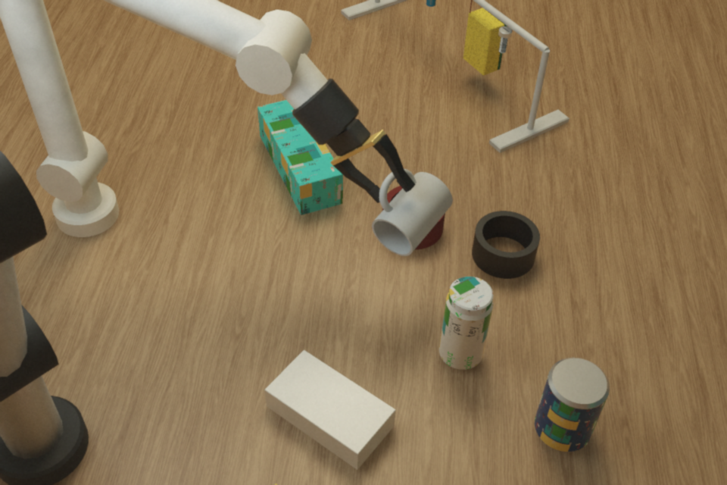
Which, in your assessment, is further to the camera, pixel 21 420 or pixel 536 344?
pixel 536 344

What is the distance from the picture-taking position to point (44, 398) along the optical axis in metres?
0.995

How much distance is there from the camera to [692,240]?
1.354 meters

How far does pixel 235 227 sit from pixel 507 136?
50.6cm

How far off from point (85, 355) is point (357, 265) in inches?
16.24

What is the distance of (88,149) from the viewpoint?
127.0cm

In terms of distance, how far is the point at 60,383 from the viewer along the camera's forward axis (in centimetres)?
115.0

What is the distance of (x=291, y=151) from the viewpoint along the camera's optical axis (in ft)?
4.525

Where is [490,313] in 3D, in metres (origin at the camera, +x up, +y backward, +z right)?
(-0.091, -1.102, 0.163)

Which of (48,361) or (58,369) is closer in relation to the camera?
(48,361)

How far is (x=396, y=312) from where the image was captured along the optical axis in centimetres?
124.3

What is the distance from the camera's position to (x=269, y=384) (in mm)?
1108

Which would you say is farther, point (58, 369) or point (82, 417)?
point (58, 369)

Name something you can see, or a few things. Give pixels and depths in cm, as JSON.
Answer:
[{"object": "can", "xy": [571, 404], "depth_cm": 101.7}, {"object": "mug", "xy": [410, 212], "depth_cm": 111.4}]

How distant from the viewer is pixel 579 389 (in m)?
1.029

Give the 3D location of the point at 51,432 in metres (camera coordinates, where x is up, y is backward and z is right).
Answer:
(-0.228, -1.029, -0.374)

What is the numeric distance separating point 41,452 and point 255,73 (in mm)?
530

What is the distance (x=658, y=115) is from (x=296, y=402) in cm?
89.8
